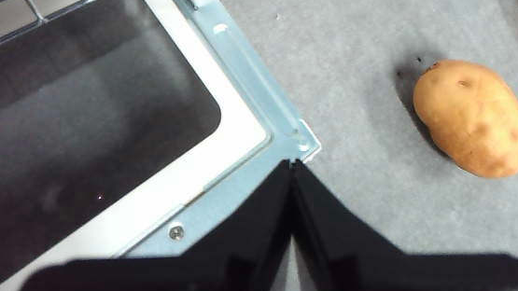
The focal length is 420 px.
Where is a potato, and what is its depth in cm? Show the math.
Position in the image: (473, 115)
Edge pixels: (442, 150), (507, 85)
Span in pixels = sqrt((507 - 442)**2 + (150 - 85)**2) = 92 px
True span ~ 6.3 cm
Distance = focal length * true span / span in pixels = 420 * 6.3 / 92 = 28.8 cm
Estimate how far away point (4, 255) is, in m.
0.211
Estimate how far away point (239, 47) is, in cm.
23.3
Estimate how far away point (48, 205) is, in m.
0.222
